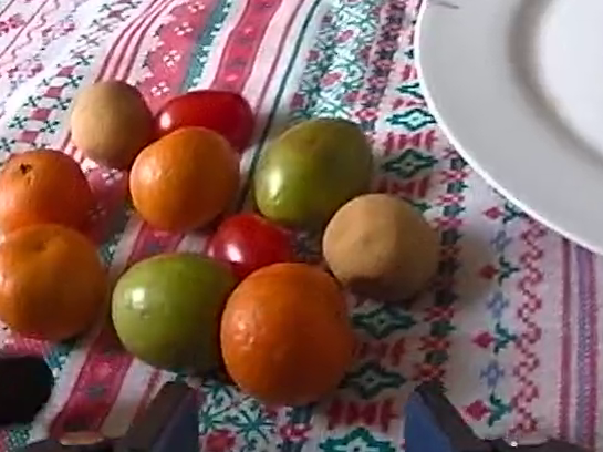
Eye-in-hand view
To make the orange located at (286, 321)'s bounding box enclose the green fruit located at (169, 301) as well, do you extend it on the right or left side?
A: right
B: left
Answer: B
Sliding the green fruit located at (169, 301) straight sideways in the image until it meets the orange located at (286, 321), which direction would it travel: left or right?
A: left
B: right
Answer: B
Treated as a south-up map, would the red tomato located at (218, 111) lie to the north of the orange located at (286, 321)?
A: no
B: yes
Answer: A
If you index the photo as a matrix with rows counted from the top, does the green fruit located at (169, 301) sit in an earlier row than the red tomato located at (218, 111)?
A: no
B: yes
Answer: A
